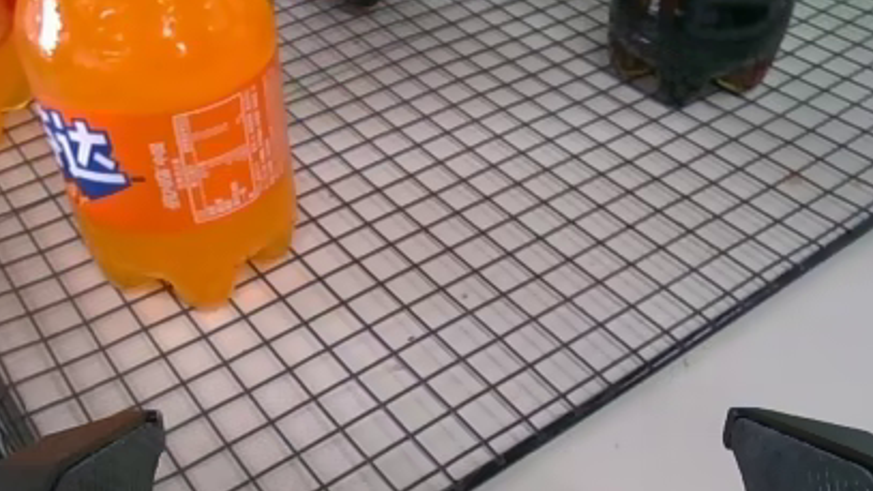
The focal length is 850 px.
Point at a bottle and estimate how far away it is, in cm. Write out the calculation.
Position in the image: (146, 43)
Edges: (31, 81), (274, 35)
Size in the image = √((274 − 31)² + (81 − 35)²) = 247 px
Real size ≈ 5.7 cm
Distance from the camera = focal length × real size / size in the image = 850 × 5.7 / 247 = 19.6 cm
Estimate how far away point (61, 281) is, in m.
0.252
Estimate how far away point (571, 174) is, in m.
0.275
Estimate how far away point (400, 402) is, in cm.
21.7
